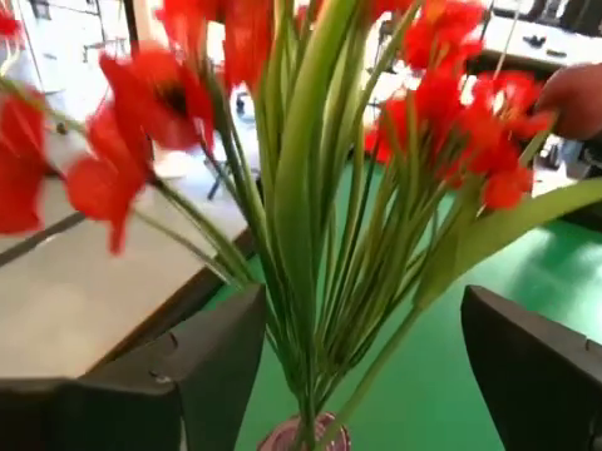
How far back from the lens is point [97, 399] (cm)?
approx. 3.7 cm
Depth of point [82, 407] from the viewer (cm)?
approx. 3.7 cm
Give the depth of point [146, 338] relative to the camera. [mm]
approx. 315 mm
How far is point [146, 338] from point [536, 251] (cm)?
approx. 43.6 cm
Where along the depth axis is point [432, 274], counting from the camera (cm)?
approx. 16.6 cm
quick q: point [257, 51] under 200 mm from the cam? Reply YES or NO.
YES
